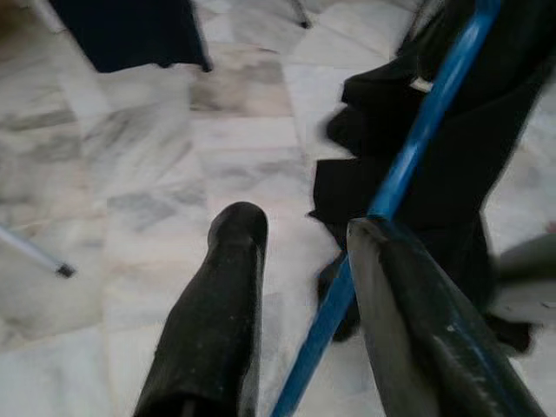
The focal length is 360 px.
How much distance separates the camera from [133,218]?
3.042ft

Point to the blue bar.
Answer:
(409, 157)

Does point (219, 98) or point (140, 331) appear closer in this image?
point (140, 331)

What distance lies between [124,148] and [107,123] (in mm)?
125

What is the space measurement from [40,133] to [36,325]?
0.588 m

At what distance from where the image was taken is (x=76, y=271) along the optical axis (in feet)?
2.864

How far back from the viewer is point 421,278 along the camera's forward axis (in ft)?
0.211

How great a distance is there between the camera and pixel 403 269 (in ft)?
0.218

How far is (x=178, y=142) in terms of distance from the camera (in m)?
1.031

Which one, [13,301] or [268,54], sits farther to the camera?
[268,54]

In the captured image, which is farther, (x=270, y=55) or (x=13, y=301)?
(x=270, y=55)

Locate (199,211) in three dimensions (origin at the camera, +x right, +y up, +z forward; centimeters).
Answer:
(-21.4, -0.9, 92.6)

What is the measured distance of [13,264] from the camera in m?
0.890

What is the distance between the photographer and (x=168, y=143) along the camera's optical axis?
40.61 inches

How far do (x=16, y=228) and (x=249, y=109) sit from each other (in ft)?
2.354

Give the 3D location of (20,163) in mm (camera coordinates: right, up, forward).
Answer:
(-763, 130, 1028)

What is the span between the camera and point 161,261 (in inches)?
34.34

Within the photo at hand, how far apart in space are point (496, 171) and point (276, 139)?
2.937 ft
